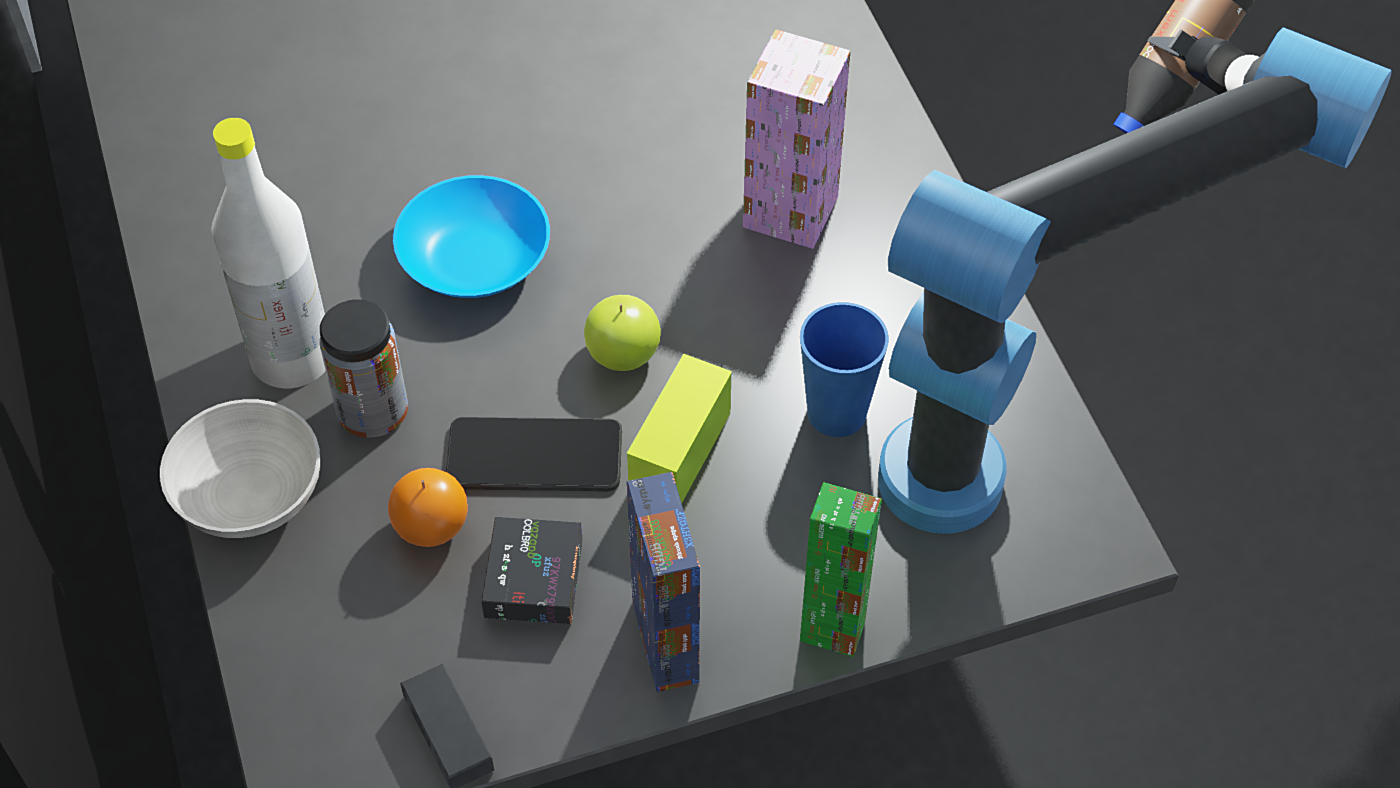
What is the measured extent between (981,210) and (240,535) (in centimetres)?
69.4

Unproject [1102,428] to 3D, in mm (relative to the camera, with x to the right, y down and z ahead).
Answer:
(528, 45, 2714)

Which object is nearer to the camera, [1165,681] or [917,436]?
[917,436]

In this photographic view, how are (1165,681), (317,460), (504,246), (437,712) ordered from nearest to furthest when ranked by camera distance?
(437,712), (317,460), (504,246), (1165,681)

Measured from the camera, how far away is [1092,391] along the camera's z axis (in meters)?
2.75

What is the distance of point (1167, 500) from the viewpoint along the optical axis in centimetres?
264.9

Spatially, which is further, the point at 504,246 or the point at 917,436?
the point at 504,246

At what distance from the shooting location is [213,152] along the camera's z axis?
205.4cm

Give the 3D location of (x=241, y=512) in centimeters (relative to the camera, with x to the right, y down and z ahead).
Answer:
(-40.0, 10.3, 180.5)

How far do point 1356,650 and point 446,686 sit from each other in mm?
1313

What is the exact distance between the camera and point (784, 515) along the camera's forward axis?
1809 mm

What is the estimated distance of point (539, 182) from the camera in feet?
6.67

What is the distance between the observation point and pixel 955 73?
3.09m

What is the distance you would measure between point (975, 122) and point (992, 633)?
1.43m

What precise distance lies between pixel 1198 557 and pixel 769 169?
97.6 centimetres

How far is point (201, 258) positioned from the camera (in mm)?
1976

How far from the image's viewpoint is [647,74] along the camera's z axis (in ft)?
6.95
